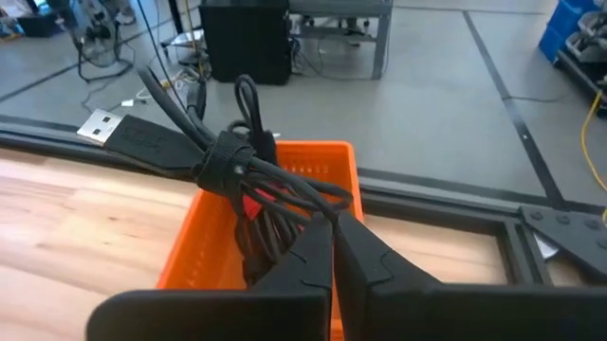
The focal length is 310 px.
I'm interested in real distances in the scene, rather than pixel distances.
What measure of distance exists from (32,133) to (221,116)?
1738mm

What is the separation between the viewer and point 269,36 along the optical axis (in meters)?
2.199

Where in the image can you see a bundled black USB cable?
(232, 155)

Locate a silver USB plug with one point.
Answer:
(100,125)

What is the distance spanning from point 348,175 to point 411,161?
1577 mm

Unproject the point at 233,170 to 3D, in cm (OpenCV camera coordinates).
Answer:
(-2.7, -0.1, 12.2)

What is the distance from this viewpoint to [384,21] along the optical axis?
230.9 cm

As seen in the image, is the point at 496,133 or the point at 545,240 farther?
the point at 496,133

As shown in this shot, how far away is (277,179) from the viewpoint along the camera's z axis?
4.98 inches

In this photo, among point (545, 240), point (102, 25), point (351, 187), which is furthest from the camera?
point (102, 25)

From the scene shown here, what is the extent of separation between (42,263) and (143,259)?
0.085 metres

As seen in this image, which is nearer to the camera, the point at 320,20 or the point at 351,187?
the point at 351,187

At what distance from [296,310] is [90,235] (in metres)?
0.314

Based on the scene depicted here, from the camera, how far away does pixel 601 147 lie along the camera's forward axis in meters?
1.775

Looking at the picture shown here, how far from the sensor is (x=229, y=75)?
2.416 m

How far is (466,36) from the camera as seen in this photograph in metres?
3.230

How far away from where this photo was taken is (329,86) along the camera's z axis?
2.407 m

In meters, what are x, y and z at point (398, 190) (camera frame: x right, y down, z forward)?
(0.092, 0.018, 0.291)

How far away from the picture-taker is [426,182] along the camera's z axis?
157.3cm
